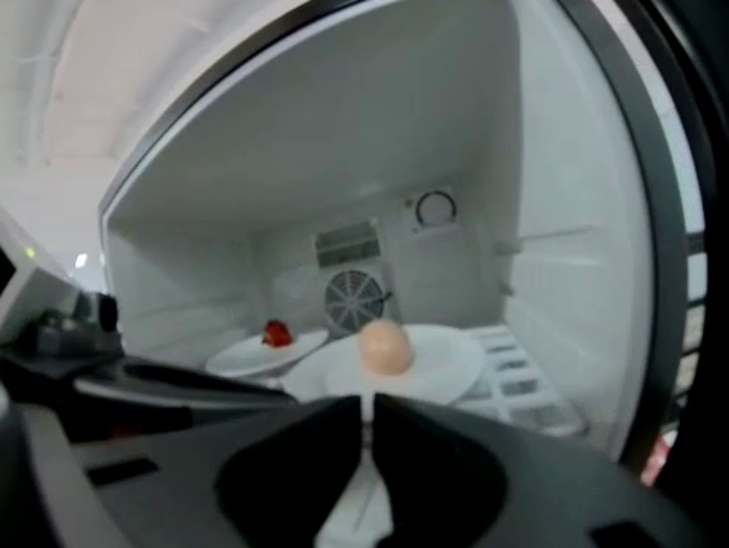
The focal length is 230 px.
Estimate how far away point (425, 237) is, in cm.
26.3
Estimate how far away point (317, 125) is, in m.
0.130
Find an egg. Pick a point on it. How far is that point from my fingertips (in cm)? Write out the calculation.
Where the fingertips would meet: pixel (350, 393), depth ≈ 10.7 cm
Egg: pixel (386, 350), depth ≈ 16.7 cm
Forward = object depth - fingertip depth = 16.7 - 10.7 = 6.0 cm
Right of the fingertips ≈ 2.4 cm
Down from the fingertips ≈ -0.4 cm
Total distance = sqrt(forward^2 + right^2 + down^2) = sqrt(6.0^2 + 2.4^2 + (-0.4)^2) = 6.5 cm
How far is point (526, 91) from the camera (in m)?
0.073
